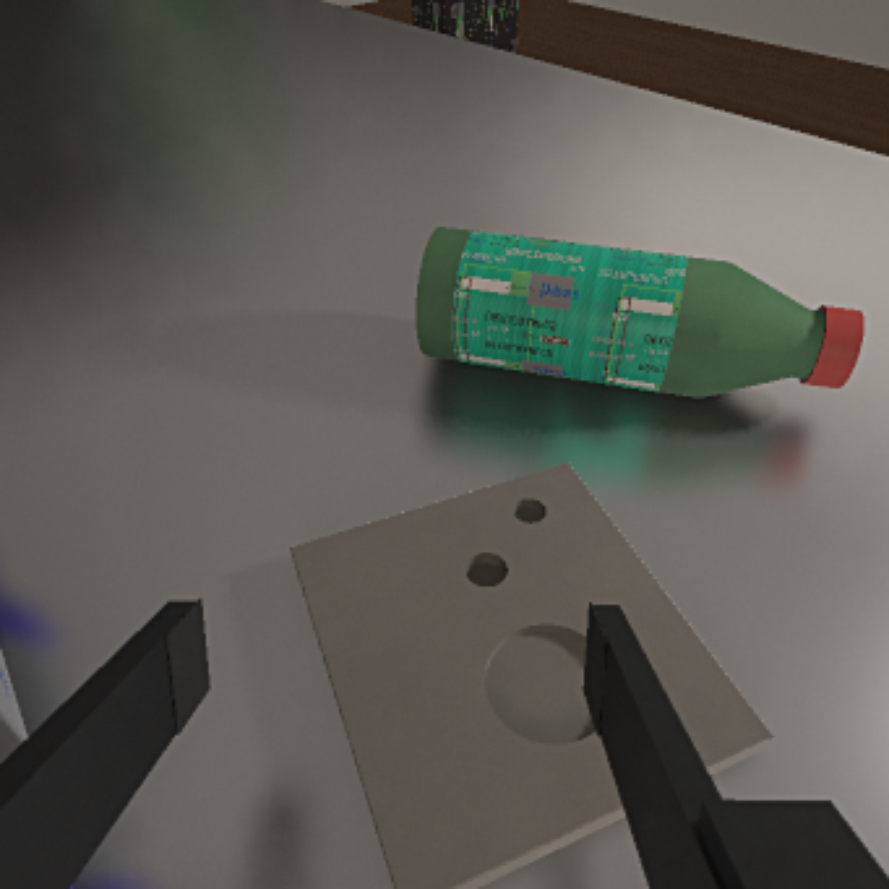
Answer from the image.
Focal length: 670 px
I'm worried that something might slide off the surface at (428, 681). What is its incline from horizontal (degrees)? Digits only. 0
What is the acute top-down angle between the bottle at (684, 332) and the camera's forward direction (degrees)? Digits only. 72
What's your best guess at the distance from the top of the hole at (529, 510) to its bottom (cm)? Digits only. 0.4
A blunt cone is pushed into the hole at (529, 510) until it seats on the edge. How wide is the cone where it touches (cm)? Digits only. 1.1
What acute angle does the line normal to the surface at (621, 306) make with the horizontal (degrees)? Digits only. 41
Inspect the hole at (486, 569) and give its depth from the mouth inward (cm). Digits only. 0.6
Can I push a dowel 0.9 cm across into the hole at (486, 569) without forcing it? Yes.
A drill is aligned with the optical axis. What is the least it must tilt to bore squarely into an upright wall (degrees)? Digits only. 42
